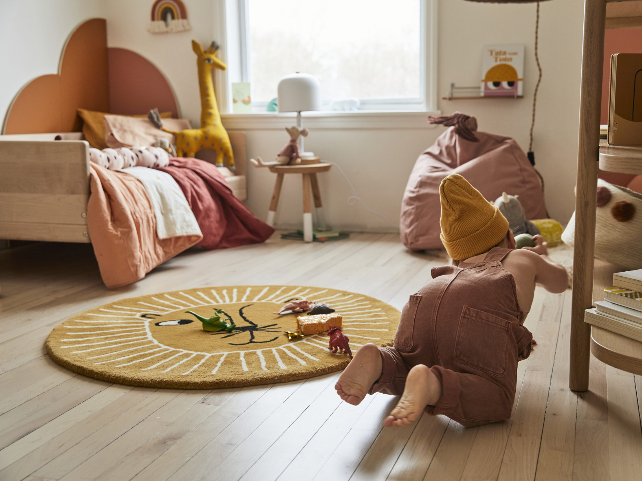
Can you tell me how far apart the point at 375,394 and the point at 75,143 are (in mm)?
1679

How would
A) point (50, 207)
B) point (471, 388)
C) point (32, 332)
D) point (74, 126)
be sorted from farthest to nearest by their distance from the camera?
point (74, 126)
point (50, 207)
point (32, 332)
point (471, 388)

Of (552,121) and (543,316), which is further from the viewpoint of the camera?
(552,121)

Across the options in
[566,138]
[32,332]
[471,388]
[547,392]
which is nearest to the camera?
[471,388]

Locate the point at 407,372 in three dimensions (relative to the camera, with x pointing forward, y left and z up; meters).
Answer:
(1.26, -0.18, -0.28)

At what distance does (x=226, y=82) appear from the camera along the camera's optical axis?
13.0 feet

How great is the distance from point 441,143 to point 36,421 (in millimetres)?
2523

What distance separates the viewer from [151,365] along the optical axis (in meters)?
1.59

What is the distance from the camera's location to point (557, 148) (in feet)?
10.8

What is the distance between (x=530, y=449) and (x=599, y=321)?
0.33 metres

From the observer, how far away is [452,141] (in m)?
3.21

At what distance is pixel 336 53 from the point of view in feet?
12.6

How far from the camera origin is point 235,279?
2557 mm

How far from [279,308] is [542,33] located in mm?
2222

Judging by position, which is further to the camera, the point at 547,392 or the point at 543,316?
the point at 543,316

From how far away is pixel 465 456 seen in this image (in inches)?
44.0

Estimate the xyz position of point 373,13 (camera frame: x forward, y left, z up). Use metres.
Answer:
(3.72, -0.33, 1.41)

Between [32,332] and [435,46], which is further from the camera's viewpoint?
[435,46]

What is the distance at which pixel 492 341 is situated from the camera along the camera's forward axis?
1.17 m

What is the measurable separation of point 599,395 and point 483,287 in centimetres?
44

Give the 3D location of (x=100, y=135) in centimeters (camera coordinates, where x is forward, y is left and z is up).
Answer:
(380, 138, 66)

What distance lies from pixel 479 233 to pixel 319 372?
0.54 meters

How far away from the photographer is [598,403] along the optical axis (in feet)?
4.35
